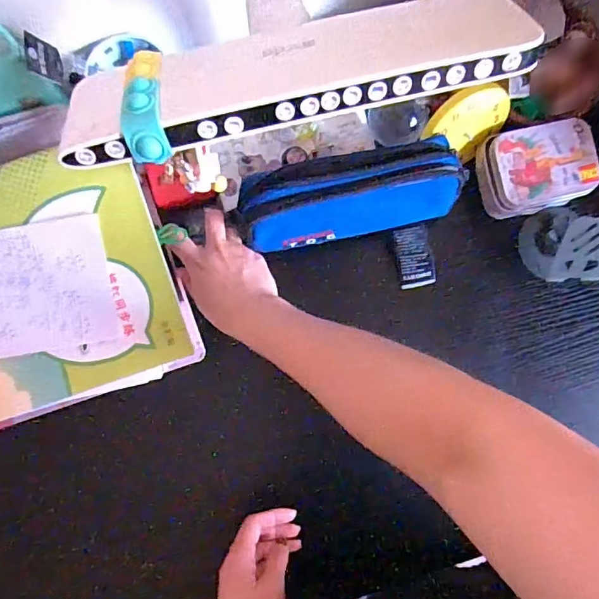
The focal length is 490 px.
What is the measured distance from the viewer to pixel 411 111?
1.595 ft

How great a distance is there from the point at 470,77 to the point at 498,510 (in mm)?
219

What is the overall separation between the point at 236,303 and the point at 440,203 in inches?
9.17

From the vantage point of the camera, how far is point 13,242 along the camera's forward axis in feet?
1.415

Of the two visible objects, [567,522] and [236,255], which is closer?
[567,522]

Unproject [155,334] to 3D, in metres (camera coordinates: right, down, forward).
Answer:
(-0.125, 0.032, 0.429)

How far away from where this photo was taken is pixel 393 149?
0.499 metres

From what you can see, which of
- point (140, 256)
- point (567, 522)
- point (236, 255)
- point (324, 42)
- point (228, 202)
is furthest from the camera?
point (228, 202)

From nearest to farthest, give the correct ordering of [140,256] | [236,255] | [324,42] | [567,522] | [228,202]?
1. [567,522]
2. [324,42]
3. [140,256]
4. [236,255]
5. [228,202]

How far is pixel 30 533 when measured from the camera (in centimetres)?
47.6

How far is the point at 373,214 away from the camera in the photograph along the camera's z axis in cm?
51.6

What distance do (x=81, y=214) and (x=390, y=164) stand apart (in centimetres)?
29.7

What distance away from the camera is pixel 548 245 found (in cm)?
53.5

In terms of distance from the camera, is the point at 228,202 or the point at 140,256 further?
the point at 228,202

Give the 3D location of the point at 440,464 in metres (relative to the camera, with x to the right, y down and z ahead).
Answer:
(0.087, 0.102, 0.291)

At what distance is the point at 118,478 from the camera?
50.6 cm

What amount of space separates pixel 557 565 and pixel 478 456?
0.221ft

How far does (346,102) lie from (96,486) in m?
0.448

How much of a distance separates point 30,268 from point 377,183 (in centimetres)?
33.7

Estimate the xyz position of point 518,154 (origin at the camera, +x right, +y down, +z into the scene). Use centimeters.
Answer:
(22.7, -14.9, 50.4)

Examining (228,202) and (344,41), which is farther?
(228,202)

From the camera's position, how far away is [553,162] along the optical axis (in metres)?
0.504

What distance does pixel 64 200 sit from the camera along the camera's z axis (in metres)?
0.433
